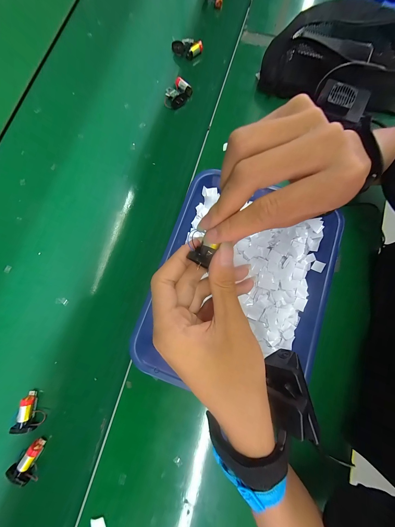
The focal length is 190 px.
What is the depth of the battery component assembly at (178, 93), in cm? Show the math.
Endpoints: (187, 82), (167, 107)
True span: about 6.7 cm
Span in the image = sqrt((187 - 167)^2 + (107 - 82)^2) = 32 px
Depth = focal length * true span / span in the image = 190 * 6.7 / 32 = 39.8 cm
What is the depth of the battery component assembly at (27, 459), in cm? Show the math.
Endpoints: (47, 439), (8, 480)
True span: about 8.1 cm
Span in the image = sqrt((47 - 8)^2 + (480 - 439)^2) = 57 px
Depth = focal length * true span / span in the image = 190 * 8.1 / 57 = 27.0 cm
